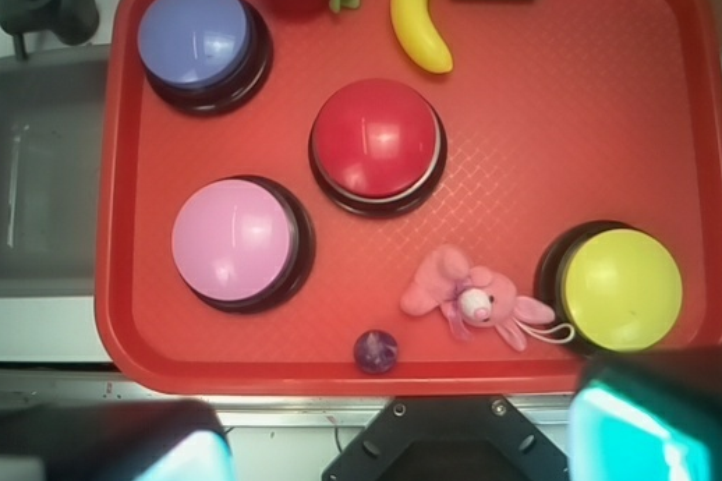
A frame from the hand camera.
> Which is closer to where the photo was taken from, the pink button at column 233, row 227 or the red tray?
the pink button
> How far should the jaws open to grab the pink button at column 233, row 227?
69 millimeters
